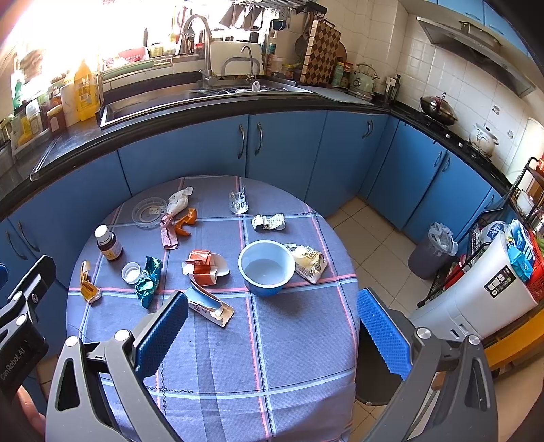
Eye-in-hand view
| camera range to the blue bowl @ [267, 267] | 372 millimeters |
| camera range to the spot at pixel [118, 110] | 581 millimeters |
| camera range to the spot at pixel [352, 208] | 1519 millimeters |
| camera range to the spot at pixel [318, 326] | 304 millimeters |
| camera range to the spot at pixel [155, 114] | 395 millimeters |
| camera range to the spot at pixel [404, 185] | 1216 millimeters |
